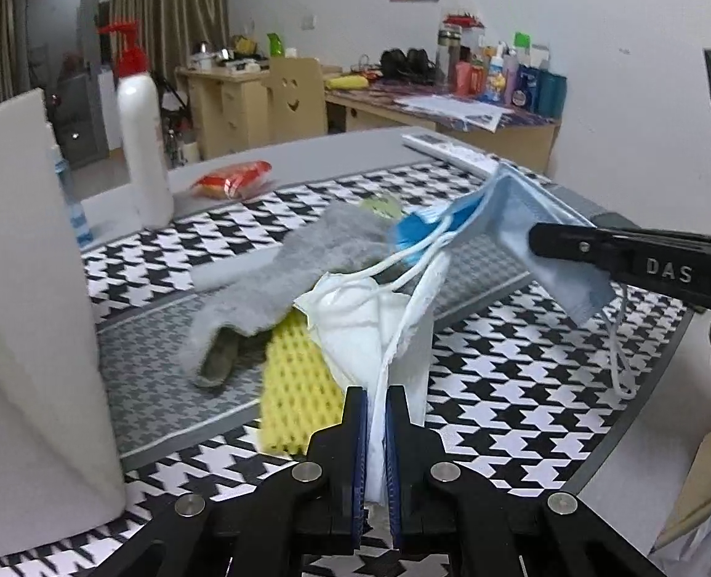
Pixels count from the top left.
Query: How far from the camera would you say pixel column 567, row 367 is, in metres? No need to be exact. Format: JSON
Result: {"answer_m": 0.20}
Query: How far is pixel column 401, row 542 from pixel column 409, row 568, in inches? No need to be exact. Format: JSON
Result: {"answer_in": 3}
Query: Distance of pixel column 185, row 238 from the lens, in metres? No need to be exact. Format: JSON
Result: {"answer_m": 0.31}
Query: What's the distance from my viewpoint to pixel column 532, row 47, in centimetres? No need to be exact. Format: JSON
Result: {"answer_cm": 94}
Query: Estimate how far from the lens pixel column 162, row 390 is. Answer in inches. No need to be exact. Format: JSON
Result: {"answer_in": 7}
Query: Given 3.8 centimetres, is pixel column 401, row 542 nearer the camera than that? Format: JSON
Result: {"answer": false}
